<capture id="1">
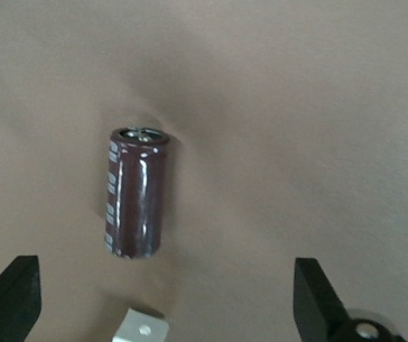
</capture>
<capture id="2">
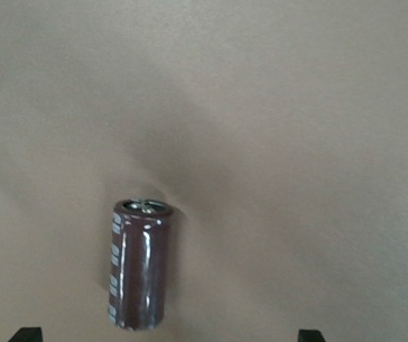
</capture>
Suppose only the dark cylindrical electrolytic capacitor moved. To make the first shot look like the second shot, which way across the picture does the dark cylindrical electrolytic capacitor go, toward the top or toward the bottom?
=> Toward the bottom.
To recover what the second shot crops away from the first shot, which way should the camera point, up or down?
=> Down.
